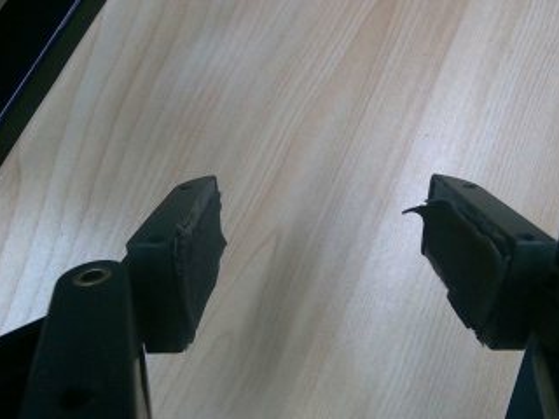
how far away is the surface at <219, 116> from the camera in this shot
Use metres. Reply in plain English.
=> The surface at <219, 116> has a depth from the camera of 0.180 m.
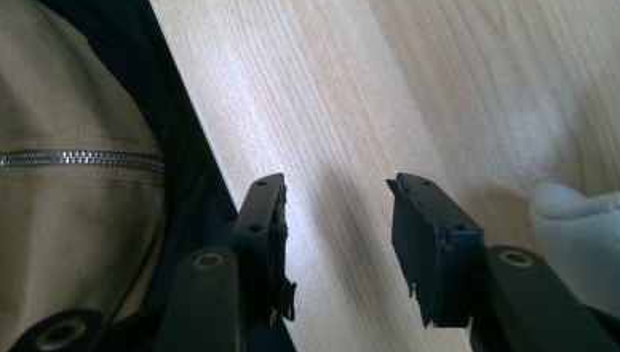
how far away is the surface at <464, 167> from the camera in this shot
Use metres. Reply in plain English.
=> The surface at <464, 167> has a depth from the camera of 0.129 m.
